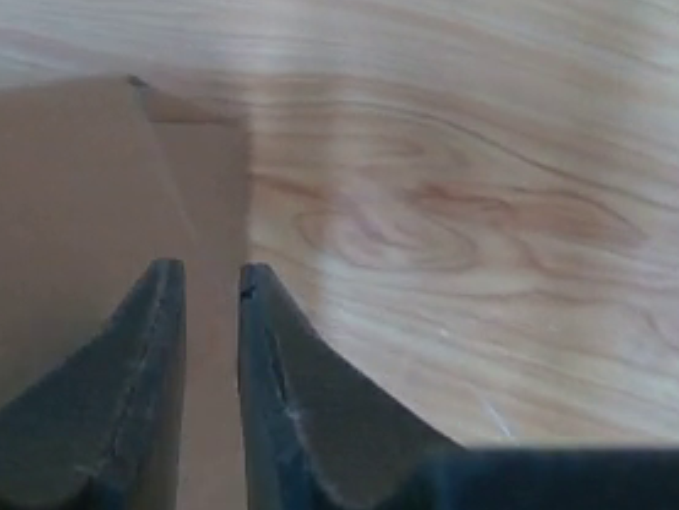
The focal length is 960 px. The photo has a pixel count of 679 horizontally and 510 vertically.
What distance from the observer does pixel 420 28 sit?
0.24 metres

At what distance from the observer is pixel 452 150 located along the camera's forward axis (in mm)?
237

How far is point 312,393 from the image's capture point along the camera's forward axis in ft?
0.31

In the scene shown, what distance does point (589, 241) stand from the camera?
0.23 metres

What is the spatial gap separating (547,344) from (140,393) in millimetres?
159

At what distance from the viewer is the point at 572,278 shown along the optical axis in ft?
0.77

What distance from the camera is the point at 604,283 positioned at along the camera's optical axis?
23.2cm

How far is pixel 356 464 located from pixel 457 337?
0.17 meters

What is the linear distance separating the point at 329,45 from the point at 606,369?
0.335ft

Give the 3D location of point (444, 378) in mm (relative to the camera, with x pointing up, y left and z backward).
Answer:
(-30, -25, -244)

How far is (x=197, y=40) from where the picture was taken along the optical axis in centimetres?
25.1

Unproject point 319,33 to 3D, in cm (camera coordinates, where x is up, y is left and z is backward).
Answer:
(5.7, 0.5, -24.2)

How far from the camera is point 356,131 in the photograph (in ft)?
0.80

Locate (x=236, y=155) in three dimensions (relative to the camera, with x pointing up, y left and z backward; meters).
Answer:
(0.026, 0.027, -0.249)

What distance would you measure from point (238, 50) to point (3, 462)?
0.616 feet

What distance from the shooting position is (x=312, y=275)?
250 mm

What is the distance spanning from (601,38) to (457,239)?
2.29 inches

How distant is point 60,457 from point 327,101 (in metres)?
0.18
